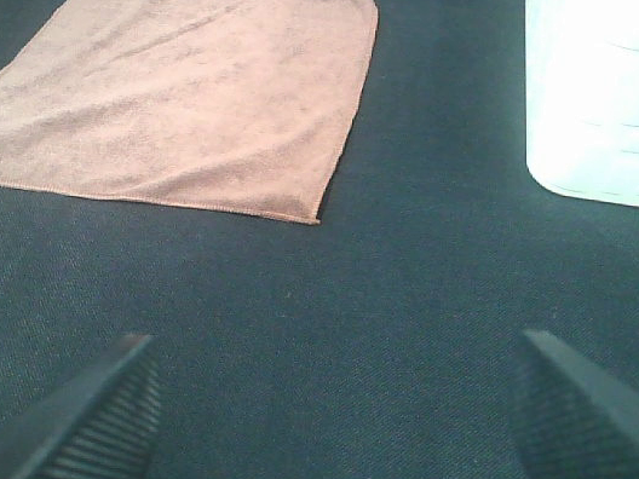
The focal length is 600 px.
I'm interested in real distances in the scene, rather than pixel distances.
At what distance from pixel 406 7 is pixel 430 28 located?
4.5 centimetres

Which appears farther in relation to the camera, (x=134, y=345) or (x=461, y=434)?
(x=461, y=434)

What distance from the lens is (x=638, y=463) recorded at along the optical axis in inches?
3.04

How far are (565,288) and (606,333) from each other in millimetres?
39

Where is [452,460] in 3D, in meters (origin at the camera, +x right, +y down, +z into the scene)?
(0.075, 0.124, 0.345)

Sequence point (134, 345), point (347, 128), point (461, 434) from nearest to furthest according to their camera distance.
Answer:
point (134, 345)
point (461, 434)
point (347, 128)

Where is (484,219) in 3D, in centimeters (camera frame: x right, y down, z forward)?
(12.4, -1.5, 45.3)

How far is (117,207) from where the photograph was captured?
0.48m

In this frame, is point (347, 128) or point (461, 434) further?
point (347, 128)

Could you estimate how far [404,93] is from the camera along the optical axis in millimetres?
549

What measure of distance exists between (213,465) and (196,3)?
494 mm

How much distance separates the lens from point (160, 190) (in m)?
0.48

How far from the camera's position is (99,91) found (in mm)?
562

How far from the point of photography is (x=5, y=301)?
42.4 centimetres

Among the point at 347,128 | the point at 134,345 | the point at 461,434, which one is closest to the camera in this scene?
the point at 134,345

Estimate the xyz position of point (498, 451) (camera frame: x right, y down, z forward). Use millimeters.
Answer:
(101, 120, 347)

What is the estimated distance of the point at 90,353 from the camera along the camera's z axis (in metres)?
0.40

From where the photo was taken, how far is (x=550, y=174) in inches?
17.78

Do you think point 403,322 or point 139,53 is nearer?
point 403,322

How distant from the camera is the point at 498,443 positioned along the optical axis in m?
0.35

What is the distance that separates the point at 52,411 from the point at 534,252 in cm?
39.4

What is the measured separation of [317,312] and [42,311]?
0.18m
